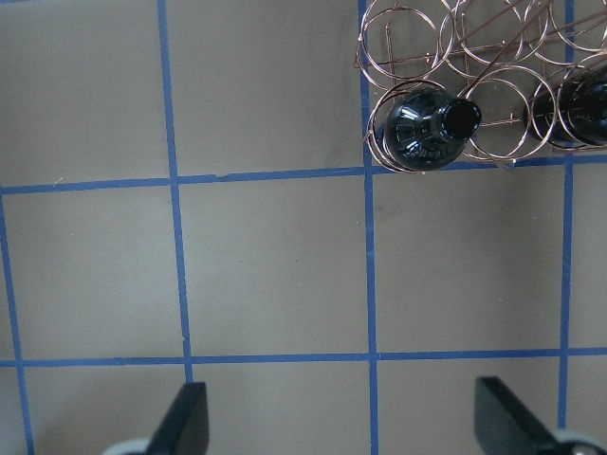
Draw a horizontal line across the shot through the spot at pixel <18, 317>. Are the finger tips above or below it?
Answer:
below
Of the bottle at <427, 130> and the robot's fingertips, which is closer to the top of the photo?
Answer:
the bottle at <427, 130>
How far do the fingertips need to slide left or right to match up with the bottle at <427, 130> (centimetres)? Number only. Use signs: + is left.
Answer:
-8.4
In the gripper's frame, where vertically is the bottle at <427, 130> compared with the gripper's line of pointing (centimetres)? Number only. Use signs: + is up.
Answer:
+11.8
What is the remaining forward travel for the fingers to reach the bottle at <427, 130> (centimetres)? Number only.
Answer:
19.9
